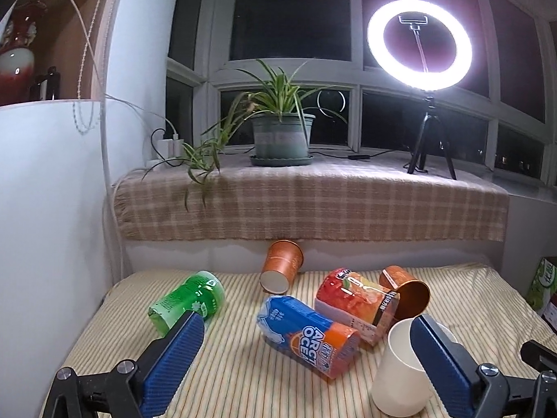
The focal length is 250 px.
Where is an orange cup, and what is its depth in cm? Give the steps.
Position in the image: (284, 259)
Edges: (265, 262), (297, 272)
Size in pixels = sqrt((297 - 265)^2 + (272 - 262)^2) = 34 px
True size: about 5.7 cm
Depth = focal length * true size / size in pixels = 250 * 5.7 / 34 = 41.9 cm
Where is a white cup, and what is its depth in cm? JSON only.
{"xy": [400, 392], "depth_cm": 19.3}
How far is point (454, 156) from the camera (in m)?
1.179
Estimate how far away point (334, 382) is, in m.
0.263
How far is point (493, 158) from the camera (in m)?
1.128
